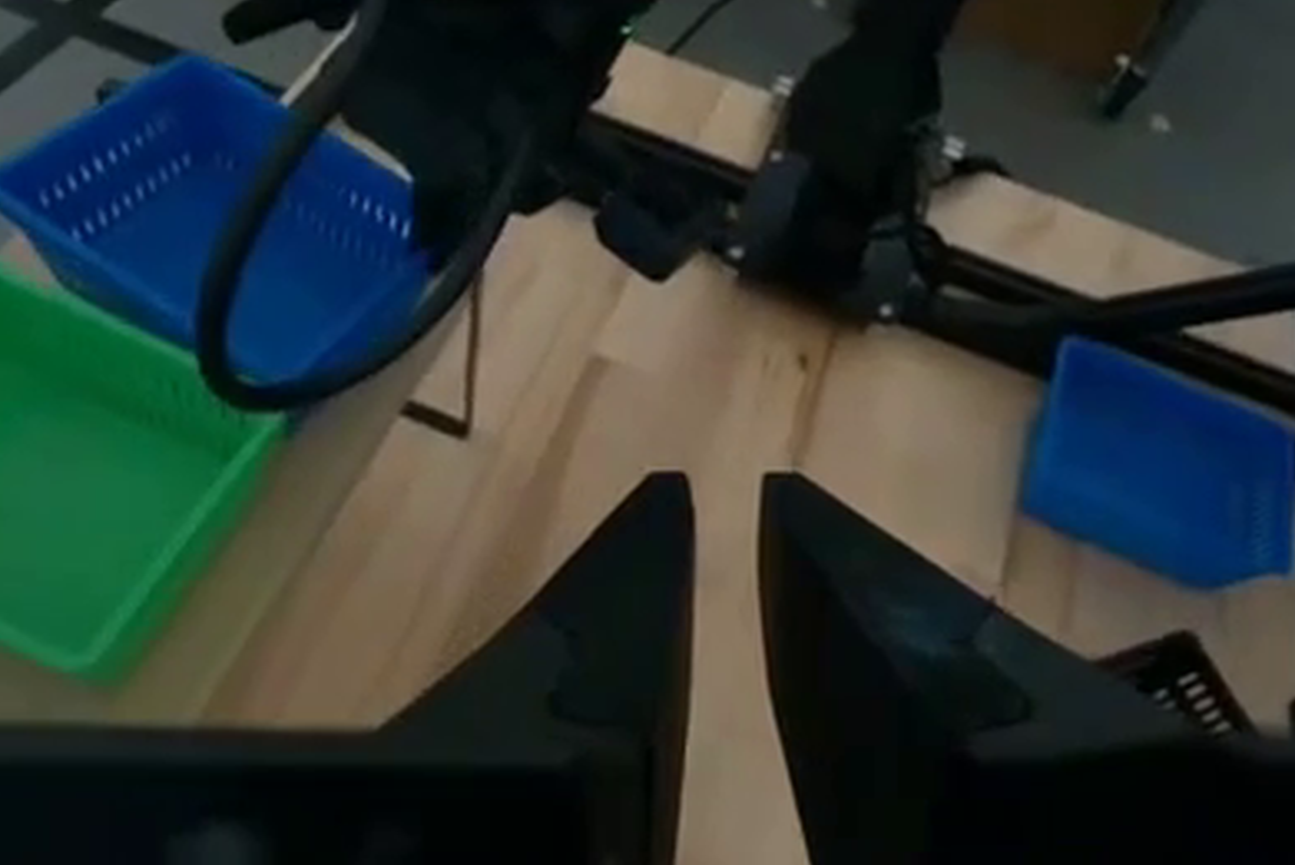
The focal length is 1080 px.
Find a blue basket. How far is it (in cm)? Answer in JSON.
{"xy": [1157, 468], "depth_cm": 69.8}
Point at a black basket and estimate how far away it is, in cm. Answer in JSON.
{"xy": [1167, 664], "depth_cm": 57.2}
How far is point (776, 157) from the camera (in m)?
0.781
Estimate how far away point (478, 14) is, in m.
0.312
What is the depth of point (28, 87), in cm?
179.3
